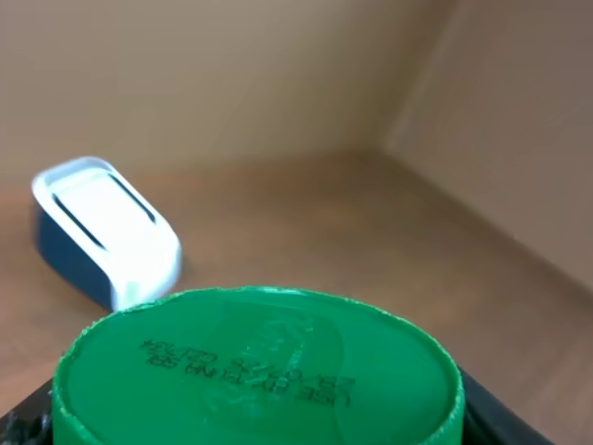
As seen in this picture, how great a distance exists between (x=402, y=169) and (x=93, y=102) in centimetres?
64.5

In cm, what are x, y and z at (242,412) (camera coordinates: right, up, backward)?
(-0.8, -2.9, -6.5)

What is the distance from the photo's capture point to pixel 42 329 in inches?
13.31

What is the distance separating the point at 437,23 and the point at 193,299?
0.872 meters

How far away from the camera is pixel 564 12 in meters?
0.735

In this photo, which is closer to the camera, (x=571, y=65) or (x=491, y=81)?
(x=571, y=65)

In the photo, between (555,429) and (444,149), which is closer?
(555,429)

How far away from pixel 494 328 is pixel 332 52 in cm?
46.3

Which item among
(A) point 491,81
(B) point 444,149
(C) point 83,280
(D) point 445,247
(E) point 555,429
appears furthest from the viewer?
(B) point 444,149

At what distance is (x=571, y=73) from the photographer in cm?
74.1

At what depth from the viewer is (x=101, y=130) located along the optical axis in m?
0.492

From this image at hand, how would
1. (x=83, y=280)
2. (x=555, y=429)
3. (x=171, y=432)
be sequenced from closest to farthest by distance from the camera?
1. (x=171, y=432)
2. (x=83, y=280)
3. (x=555, y=429)

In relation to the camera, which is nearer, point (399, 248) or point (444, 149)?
point (399, 248)

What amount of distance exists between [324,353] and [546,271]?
2.677ft

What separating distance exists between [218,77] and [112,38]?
6.01 inches

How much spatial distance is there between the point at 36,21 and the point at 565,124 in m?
0.793

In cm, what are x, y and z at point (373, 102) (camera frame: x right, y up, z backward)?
(14.6, 23.2, -84.4)

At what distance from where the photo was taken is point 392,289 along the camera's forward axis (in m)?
0.564

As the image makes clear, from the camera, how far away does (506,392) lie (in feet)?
1.599

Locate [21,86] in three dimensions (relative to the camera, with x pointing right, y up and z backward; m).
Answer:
(-0.274, 0.136, -0.404)

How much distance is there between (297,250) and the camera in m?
0.558

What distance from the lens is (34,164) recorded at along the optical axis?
1.513 ft

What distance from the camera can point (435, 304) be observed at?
574 millimetres
